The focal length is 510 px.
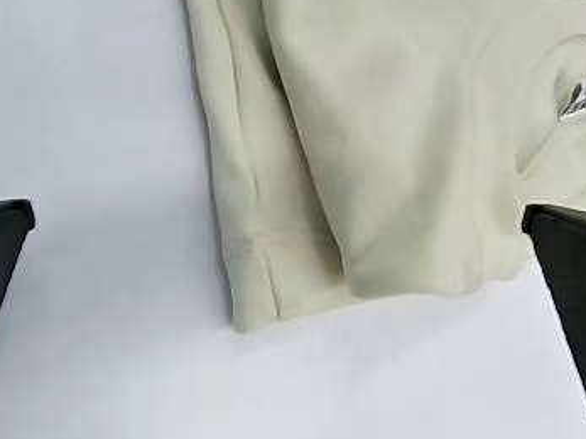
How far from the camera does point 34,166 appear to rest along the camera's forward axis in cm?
10.9

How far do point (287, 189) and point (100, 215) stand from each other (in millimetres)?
46

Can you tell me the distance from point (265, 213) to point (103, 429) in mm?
60

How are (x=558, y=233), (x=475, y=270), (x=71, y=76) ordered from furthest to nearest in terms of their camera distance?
(x=475, y=270) → (x=71, y=76) → (x=558, y=233)

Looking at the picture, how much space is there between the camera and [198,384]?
0.411 feet

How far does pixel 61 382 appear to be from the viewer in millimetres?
111

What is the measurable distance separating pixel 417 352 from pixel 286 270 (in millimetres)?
53

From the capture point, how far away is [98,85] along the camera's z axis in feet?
0.381

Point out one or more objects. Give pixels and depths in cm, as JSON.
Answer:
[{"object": "small label", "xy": [576, 98], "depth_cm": 17.0}]

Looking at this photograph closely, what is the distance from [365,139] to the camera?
123 mm

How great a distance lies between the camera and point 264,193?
130mm

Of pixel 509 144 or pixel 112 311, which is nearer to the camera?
pixel 112 311

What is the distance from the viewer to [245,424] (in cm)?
13.1

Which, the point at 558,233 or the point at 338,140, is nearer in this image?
the point at 558,233

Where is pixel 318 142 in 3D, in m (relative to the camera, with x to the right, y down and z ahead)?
(0.006, -0.019, 0.127)

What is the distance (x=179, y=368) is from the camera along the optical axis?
123 millimetres

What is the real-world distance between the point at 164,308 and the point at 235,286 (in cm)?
1.8

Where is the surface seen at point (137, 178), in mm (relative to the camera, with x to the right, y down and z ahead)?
(-37, -10, 120)
